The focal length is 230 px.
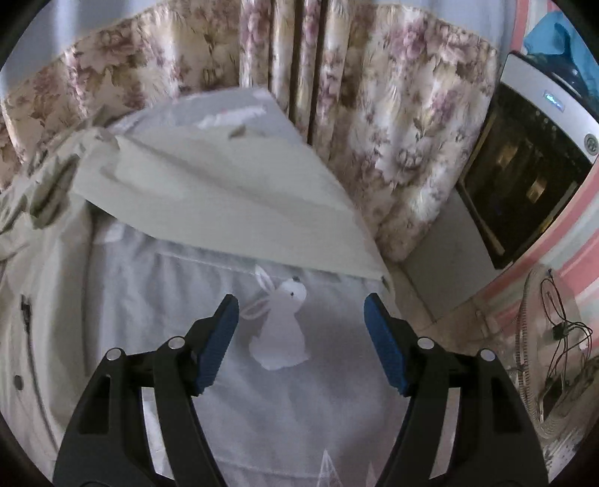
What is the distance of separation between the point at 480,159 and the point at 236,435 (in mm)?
814

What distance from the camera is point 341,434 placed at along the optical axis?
0.090 metres

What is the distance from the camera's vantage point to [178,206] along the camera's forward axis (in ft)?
0.567

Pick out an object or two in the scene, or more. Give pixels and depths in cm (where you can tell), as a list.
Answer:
- printed white rabbit (281, 330): 12.3 cm
- jacket (49, 300)

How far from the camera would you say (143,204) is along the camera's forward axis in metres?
0.170

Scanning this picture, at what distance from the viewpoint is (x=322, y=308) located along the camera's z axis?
0.134 m

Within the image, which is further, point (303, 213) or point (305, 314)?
point (303, 213)

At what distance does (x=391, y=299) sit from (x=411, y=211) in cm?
69.4

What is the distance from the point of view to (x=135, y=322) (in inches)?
4.46

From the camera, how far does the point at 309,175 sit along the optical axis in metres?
0.204

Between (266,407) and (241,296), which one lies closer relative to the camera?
(266,407)

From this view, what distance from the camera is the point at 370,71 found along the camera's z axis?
0.451m

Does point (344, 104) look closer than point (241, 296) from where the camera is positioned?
No

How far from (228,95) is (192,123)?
0.122m

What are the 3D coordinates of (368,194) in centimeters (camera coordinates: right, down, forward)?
(21.8, -14.6, 69.5)

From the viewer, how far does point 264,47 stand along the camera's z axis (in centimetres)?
34.3

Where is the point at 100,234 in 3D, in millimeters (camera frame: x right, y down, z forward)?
(-178, -6, 150)

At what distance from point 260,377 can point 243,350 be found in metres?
0.018
